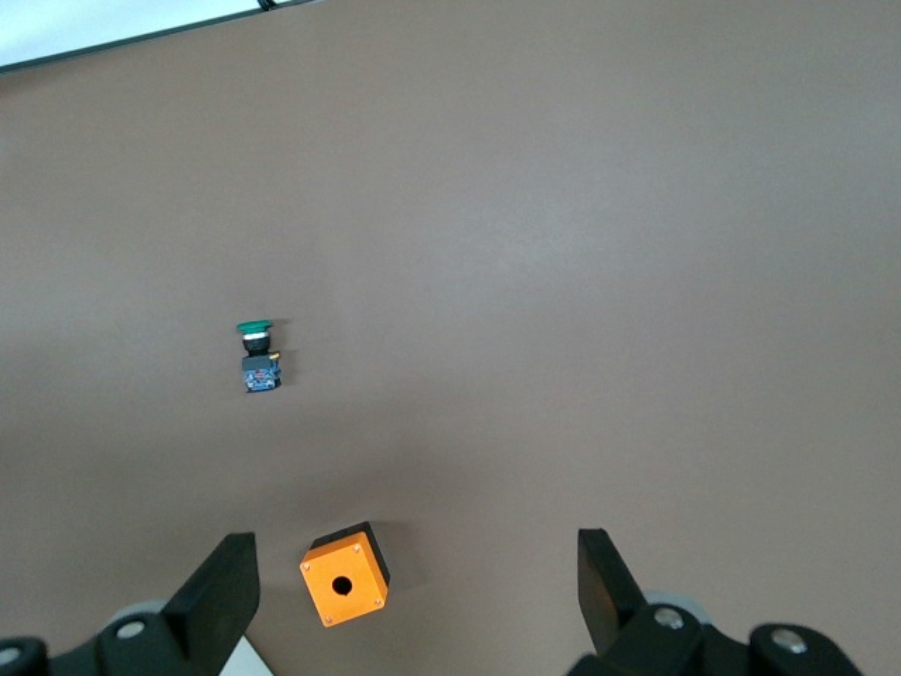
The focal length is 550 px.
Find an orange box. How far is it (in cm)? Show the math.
Pixel: (342, 566)
Edges: (330, 535), (361, 614)
Apparent size = sqrt((361 - 330)^2 + (614 - 535)^2) = 85 px
Physical size: about 9.2 cm
Distance = focal length * physical size / apparent size = 550 * 9.2 / 85 = 59.5 cm
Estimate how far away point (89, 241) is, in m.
0.62
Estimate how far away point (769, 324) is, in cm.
63.2
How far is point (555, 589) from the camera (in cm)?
65.5
